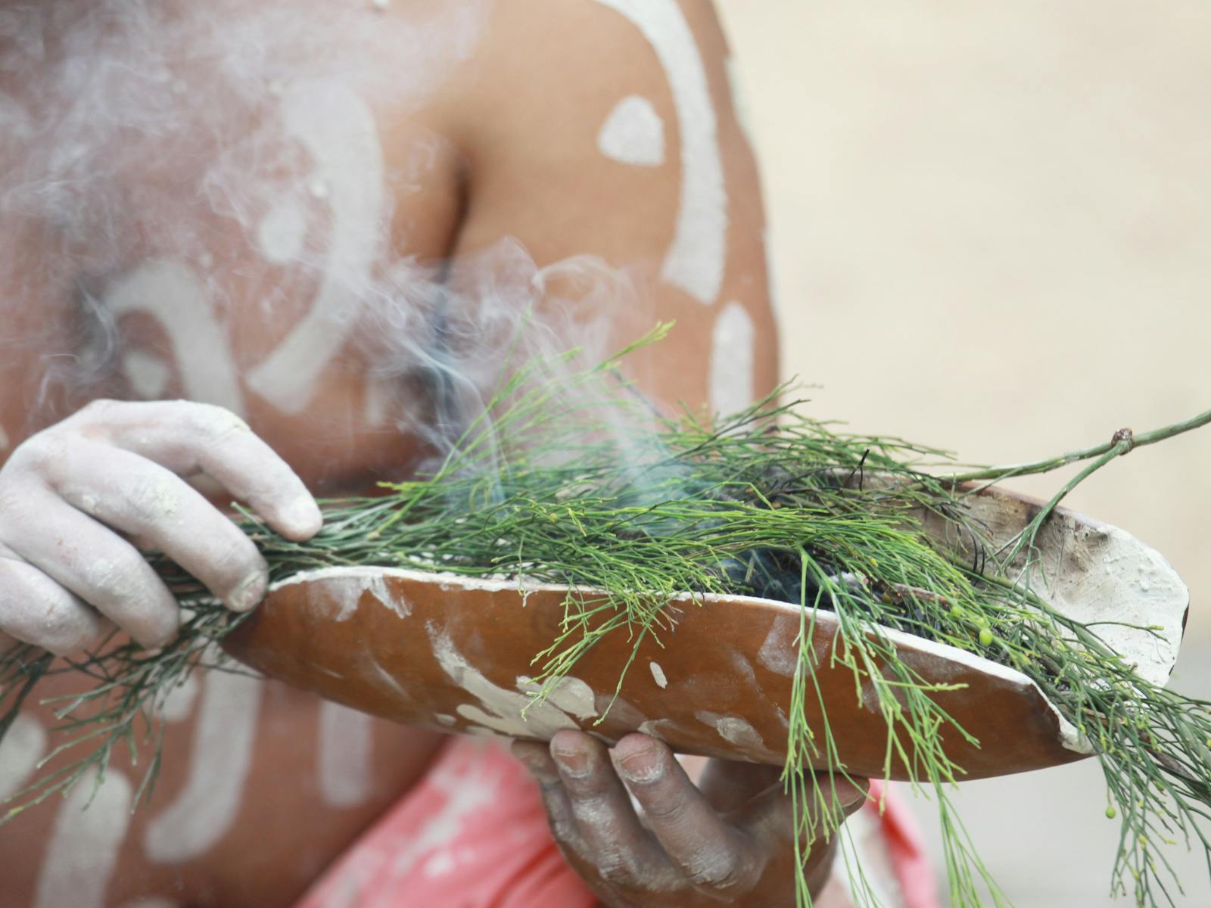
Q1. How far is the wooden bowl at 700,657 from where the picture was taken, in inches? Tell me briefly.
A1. The z-distance from the camera to the wooden bowl at 700,657 is 26.5 in.

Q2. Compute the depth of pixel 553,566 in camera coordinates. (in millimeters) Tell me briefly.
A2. Pixel 553,566 sits 710 mm from the camera.

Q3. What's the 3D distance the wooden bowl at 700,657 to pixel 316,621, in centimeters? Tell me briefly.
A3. The real-world distance between the wooden bowl at 700,657 and pixel 316,621 is approximately 18.5 cm.

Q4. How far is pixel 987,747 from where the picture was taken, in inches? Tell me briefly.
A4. Relative to the camera, pixel 987,747 sits at a depth of 25.6 in.

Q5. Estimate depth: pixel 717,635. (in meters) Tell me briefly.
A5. The camera is separated from pixel 717,635 by 0.668 m.

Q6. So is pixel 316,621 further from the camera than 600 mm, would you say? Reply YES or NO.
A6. YES

